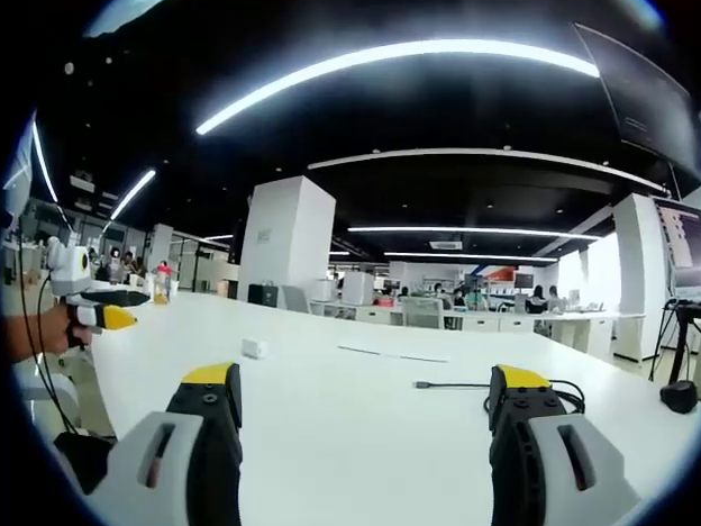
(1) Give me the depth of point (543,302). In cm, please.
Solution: 246.8 centimeters
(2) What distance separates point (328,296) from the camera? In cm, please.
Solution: 298.3 centimeters
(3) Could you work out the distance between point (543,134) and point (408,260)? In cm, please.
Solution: 408.9 centimeters
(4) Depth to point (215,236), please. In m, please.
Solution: 5.425 meters
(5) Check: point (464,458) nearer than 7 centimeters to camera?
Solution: no
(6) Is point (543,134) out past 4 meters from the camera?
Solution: no
